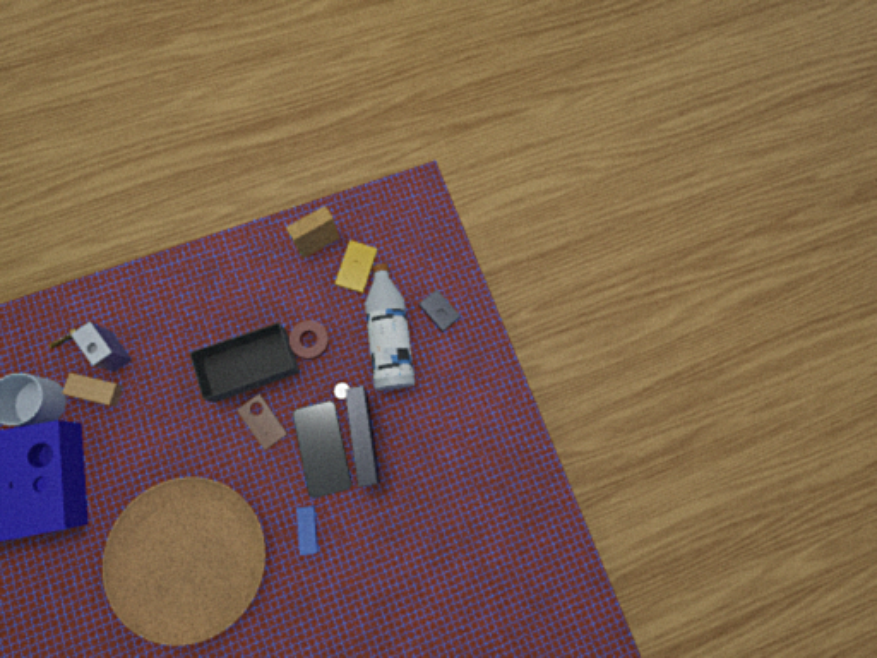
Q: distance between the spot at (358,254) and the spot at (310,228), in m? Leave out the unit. 0.12
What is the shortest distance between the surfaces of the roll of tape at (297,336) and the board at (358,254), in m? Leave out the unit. 0.08
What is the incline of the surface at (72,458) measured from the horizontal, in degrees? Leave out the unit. 90
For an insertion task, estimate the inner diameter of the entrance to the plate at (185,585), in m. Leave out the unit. 0.25
